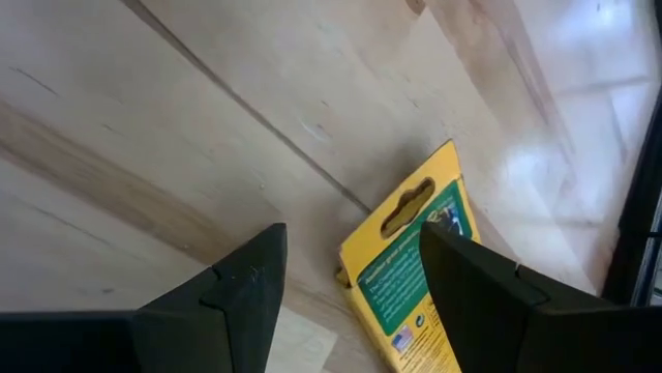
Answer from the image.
point column 57, row 184 range from camera	8.7 centimetres
which farther point column 548, row 80 or point column 287, row 350	point column 548, row 80
point column 31, row 124 depth value	8.3 centimetres
point column 263, row 110 z distance from camera	11.6 centimetres
range to point column 379, row 264	13.5 centimetres
